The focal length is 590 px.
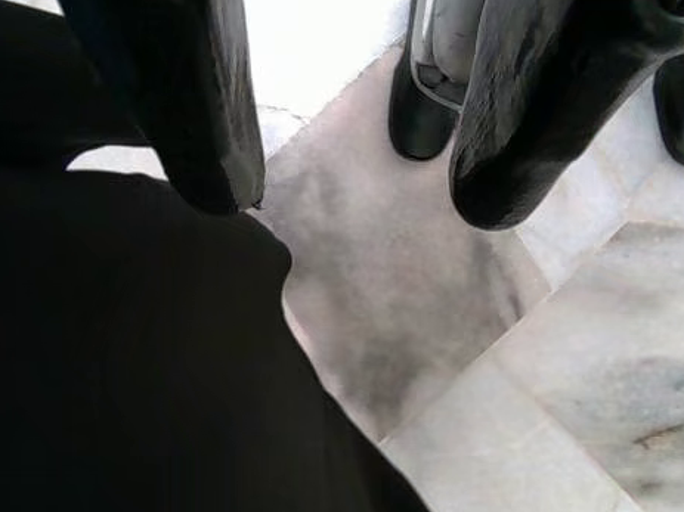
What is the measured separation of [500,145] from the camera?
0.079m

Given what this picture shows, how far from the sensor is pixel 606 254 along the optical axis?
63.1 centimetres

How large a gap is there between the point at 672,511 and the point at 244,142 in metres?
0.750

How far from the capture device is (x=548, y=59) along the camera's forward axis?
0.064 m

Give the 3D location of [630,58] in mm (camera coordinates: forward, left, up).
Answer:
(61, -30, 21)

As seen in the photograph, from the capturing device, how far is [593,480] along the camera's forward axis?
650mm

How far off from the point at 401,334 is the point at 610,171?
11.05 inches

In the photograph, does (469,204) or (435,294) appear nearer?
(469,204)

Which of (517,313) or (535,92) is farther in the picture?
(517,313)

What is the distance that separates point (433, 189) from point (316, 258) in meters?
0.142

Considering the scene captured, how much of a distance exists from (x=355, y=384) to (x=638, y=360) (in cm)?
30.9

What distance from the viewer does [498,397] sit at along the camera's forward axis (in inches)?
25.21

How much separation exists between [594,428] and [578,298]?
0.477 ft

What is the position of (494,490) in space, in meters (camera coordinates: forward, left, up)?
(0.647, -0.166, -0.256)

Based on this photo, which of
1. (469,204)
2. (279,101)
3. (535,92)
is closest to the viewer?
(535,92)

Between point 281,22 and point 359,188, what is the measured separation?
187mm

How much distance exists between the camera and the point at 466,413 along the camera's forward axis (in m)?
0.640

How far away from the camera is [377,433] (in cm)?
63.8

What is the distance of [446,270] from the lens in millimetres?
629

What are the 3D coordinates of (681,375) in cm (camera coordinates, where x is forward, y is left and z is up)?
(64.4, -37.1, -13.1)

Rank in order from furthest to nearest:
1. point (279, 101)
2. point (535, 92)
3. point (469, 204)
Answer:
point (279, 101)
point (469, 204)
point (535, 92)

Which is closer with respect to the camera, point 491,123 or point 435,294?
point 491,123

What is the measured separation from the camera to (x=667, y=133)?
61.6 cm
